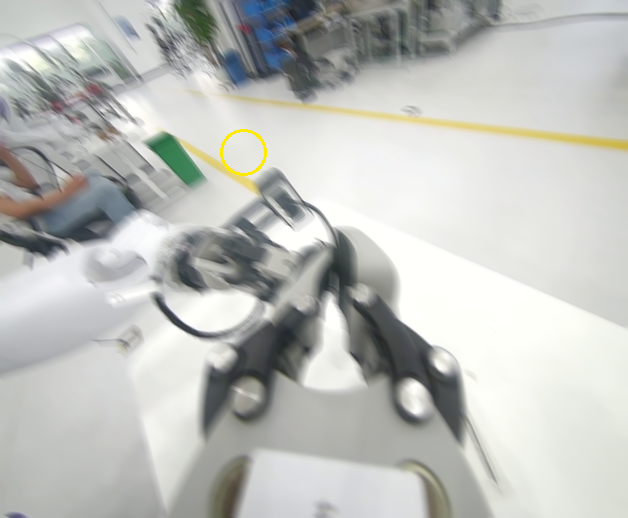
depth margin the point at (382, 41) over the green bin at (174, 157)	1.2m
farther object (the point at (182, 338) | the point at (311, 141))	the point at (311, 141)
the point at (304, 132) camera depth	2.6m
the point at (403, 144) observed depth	1.9m
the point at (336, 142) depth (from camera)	2.3m
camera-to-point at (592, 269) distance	1.0m
